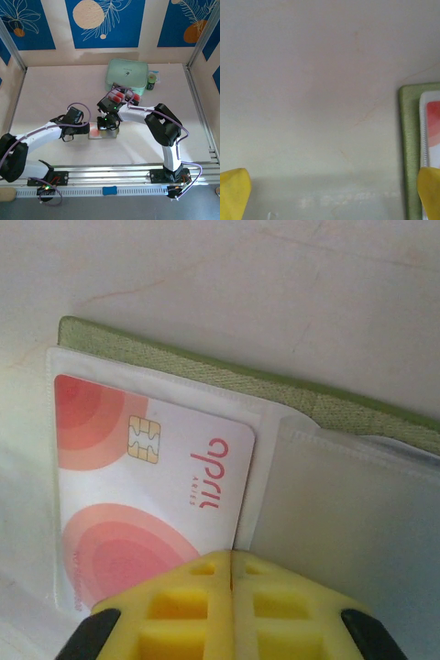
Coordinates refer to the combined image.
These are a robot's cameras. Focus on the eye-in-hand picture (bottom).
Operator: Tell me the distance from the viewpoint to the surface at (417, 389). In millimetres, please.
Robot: 67 millimetres
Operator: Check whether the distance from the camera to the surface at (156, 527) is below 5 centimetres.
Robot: Nope
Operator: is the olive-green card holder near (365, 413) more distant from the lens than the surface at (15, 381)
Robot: Nope
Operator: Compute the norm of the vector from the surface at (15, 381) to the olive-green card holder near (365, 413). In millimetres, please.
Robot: 113 millimetres
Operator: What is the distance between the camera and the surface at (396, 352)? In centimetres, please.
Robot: 6.7 centimetres
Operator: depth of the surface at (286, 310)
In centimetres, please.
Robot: 7.4 centimetres
